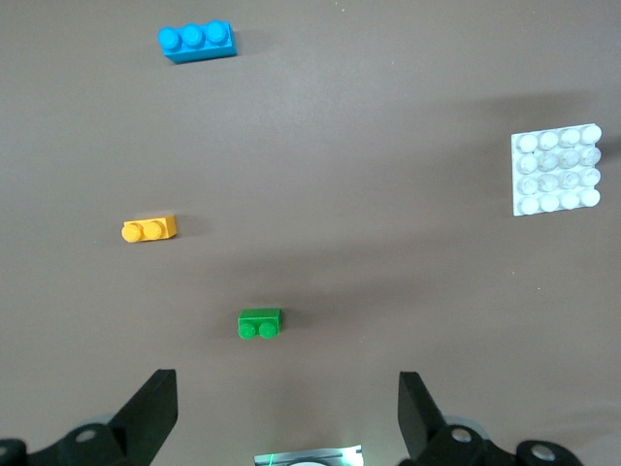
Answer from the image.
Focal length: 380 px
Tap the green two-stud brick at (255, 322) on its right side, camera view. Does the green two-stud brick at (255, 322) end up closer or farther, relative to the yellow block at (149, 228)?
Closer

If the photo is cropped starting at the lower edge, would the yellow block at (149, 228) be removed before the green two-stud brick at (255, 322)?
No

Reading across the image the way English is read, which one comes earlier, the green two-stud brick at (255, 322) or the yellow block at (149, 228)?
The yellow block

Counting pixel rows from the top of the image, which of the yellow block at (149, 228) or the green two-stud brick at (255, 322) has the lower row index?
The yellow block

